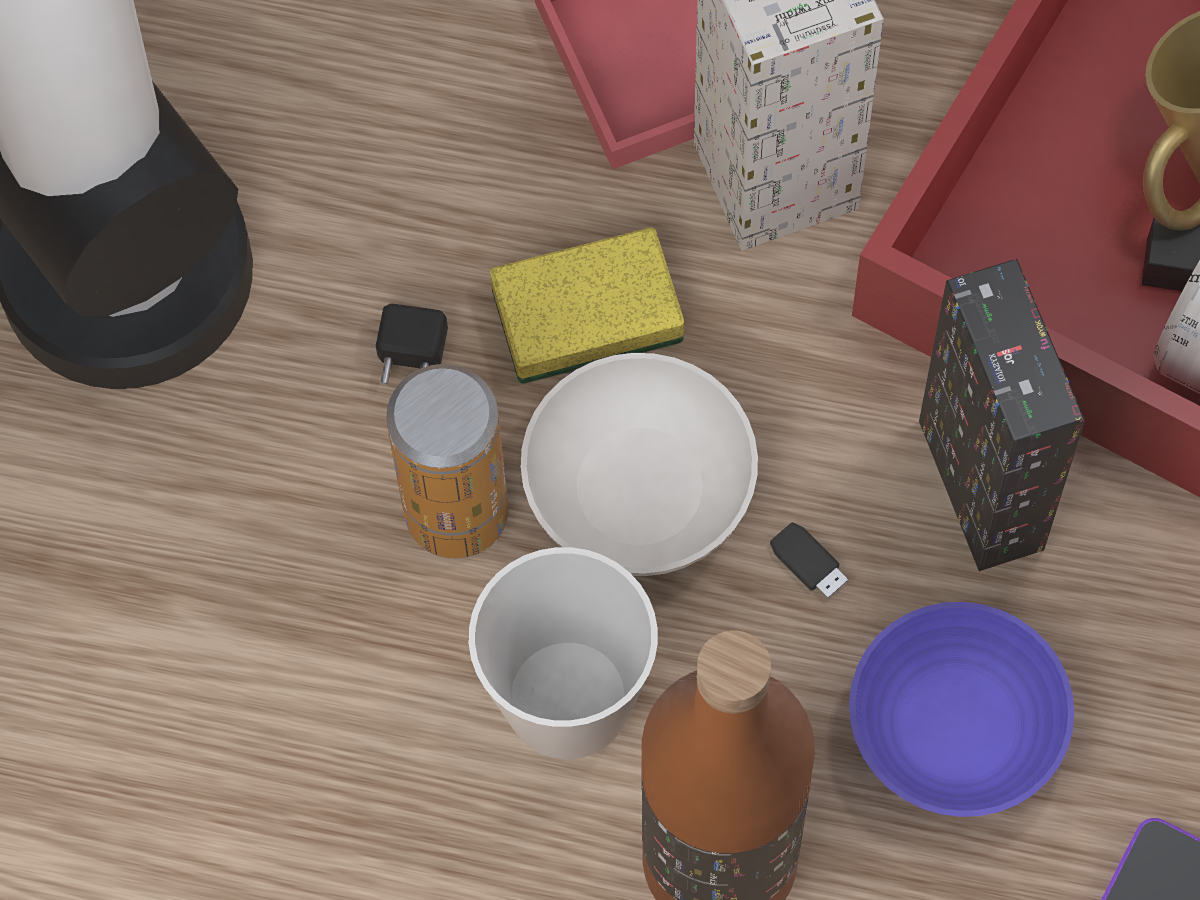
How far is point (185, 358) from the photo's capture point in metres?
1.735

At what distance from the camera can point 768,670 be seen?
137.2cm

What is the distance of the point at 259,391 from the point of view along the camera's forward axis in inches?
68.83

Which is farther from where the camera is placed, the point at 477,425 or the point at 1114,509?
the point at 1114,509

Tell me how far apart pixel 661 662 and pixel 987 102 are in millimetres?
336

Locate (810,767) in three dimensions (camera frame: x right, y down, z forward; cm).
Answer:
(9.2, 13.8, 147.4)

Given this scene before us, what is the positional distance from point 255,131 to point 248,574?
251mm

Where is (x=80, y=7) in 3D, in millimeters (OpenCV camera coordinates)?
(-224, -190, 1455)

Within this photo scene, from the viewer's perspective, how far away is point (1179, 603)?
169.8 centimetres

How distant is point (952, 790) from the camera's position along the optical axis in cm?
165.5

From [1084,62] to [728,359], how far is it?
25.7 cm

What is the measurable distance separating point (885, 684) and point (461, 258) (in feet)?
1.054

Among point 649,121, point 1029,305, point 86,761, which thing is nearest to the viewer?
point 1029,305

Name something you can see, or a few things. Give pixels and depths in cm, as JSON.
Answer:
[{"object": "sponge", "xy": [587, 304], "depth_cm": 173.6}]

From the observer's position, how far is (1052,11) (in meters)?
1.793

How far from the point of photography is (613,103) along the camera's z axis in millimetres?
1804

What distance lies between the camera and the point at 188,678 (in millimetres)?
1691

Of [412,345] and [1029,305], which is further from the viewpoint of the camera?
[412,345]
